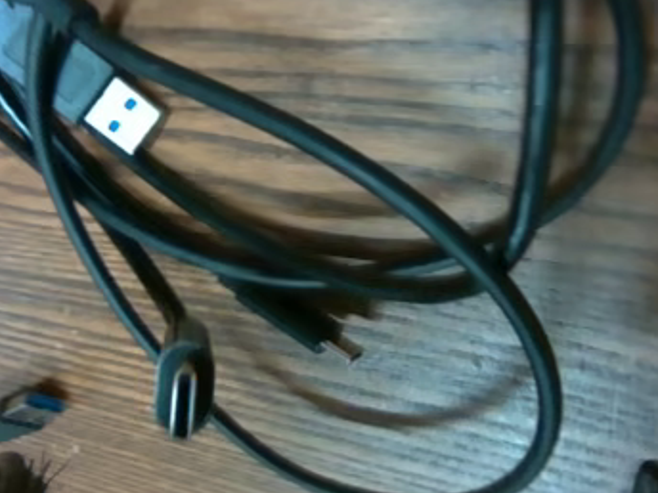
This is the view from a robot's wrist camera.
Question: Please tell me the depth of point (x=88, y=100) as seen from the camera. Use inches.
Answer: 5.3 in

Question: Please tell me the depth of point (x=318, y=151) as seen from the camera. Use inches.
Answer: 4.6 in

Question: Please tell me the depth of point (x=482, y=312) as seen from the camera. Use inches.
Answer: 5.1 in

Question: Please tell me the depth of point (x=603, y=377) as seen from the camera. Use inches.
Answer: 4.9 in

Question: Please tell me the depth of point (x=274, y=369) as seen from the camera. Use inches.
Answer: 6.1 in

